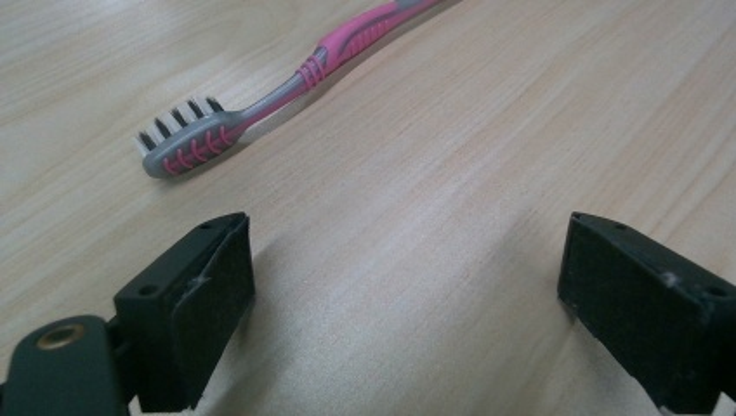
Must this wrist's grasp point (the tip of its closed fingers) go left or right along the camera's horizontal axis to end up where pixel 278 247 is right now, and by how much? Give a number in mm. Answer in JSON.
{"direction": "left", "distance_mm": 35}

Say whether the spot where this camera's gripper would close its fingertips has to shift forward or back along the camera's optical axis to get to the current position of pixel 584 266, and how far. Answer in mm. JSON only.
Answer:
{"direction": "back", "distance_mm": 33}

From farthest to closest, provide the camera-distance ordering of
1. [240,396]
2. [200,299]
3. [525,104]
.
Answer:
[525,104] > [240,396] > [200,299]

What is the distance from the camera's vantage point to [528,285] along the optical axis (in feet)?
0.34

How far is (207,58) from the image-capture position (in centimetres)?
14.6

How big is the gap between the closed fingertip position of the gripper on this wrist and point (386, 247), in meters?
0.008

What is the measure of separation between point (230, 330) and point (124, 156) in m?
0.08

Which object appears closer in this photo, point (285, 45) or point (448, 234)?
point (448, 234)

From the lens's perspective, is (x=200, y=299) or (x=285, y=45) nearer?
(x=200, y=299)

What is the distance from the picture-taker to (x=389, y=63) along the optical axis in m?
0.14

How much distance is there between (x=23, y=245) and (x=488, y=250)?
0.13 m

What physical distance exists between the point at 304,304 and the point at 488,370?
4.9cm

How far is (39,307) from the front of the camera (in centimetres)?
10.0

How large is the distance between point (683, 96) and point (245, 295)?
0.16m

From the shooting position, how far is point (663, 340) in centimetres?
6.1

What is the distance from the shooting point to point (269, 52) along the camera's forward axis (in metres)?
0.15

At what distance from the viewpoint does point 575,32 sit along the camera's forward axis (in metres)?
0.15

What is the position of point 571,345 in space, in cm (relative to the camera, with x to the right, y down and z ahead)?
(5.2, 3.5, 9.5)

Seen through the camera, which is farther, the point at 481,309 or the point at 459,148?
the point at 459,148

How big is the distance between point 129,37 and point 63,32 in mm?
28

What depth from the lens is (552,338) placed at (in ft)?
0.31

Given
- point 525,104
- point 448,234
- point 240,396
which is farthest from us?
point 525,104

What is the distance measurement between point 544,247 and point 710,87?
98 millimetres

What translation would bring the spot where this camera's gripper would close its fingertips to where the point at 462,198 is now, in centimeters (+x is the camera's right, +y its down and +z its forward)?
(1.9, -1.0, 0.2)

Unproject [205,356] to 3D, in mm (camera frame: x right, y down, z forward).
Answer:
(-30, 27, 69)

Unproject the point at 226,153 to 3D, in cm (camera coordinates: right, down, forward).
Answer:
(-4.7, -1.8, 12.3)

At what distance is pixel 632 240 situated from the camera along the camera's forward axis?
2.85 inches
